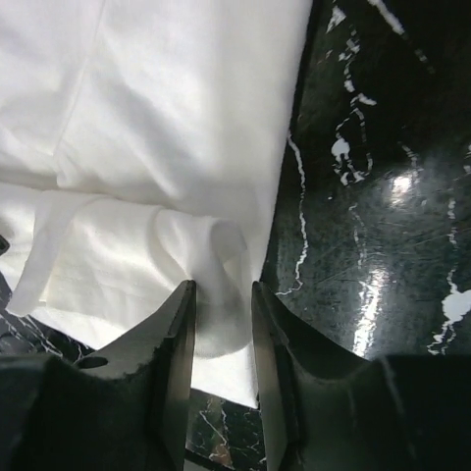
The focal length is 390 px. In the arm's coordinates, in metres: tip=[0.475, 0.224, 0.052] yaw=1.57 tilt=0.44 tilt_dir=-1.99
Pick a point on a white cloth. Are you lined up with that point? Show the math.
White cloth: pixel (109, 132)
Going straight down, the gripper lands at: (223, 289)
Offset right in the picture ≈ -0.058 m
Offset up in the picture ≈ 0.046 m
Picture right, in the arm's axes = (cos(yaw), sin(yaw)) = (cos(1.57), sin(1.57)) = (0.001, 1.000)
Picture up, in the arm's axes = (-sin(yaw), cos(yaw)) = (-1.000, 0.001)
Move = offset right × picture right + offset up × picture up = -0.058 × (0.001, 1.000) + 0.046 × (-1.000, 0.001) = (-0.046, -0.058) m
New position = tip + move = (0.475, 0.224) + (-0.046, -0.058) = (0.429, 0.166) m
Distance to move = √((-0.046)² + (-0.058)²) = 0.074 m
Lined up (within 0.02 m)? 0.074 ≥ 0.02, so no
